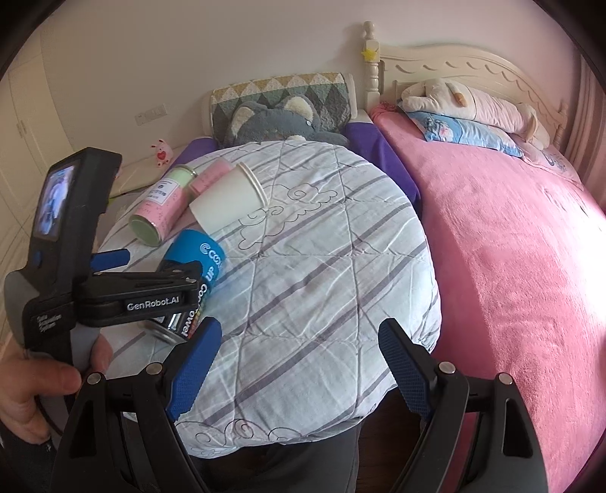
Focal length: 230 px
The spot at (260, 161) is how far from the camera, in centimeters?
I'd estimate 42.8 cm.
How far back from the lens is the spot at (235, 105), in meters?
Roughly 0.906 m from the viewpoint.
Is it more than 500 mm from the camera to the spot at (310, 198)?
No
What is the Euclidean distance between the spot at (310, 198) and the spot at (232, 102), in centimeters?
Roughly 93.5 cm.
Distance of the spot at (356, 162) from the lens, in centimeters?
The spot at (356, 162) sits about 38.9 cm away.
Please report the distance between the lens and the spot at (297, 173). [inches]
The depth is 15.1 in.
